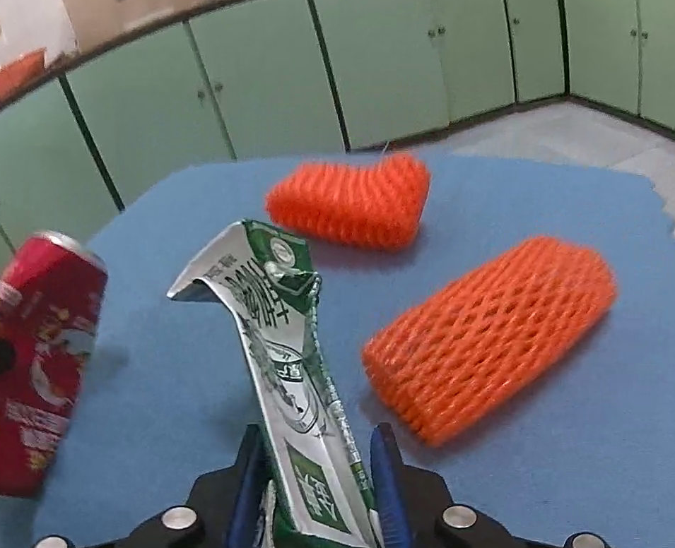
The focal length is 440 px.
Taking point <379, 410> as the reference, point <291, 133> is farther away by 136.4 cm.
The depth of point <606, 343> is 18.6 cm.
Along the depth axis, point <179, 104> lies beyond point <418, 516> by 125.1 cm.
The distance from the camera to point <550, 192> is 30.8 cm.
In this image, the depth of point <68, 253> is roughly 20.6 cm.
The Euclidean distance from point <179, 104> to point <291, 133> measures 42.7 cm.
